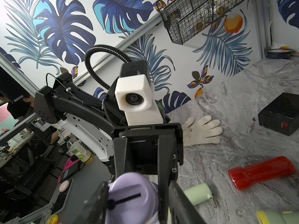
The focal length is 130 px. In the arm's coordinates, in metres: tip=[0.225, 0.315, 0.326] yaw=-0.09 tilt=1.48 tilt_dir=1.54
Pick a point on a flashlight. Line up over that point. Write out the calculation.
Flashlight: pixel (130, 200)
Spot straight below the gripper: (141, 190)
Gap right in the picture ≈ -0.010 m
Gap up in the picture ≈ -0.004 m
Picture right, in the arm's axes = (cos(yaw), sin(yaw)) = (cos(-0.09), sin(-0.09)) = (0.996, -0.090)
Picture up, in the arm's axes = (-sin(yaw), cos(yaw)) = (0.090, 0.996)
Move = gap right · picture right + gap up · picture up = -0.010 · (0.996, -0.090) + (-0.004) · (0.090, 0.996) = (-0.010, -0.003) m
New position = tip + move = (0.225, 0.315) + (-0.010, -0.003) = (0.215, 0.312) m
Distance to move = √((-0.010)² + (-0.003)²) = 0.010 m
Lined up to begin with (within 0.02 m)? 0.010 < 0.02, so yes
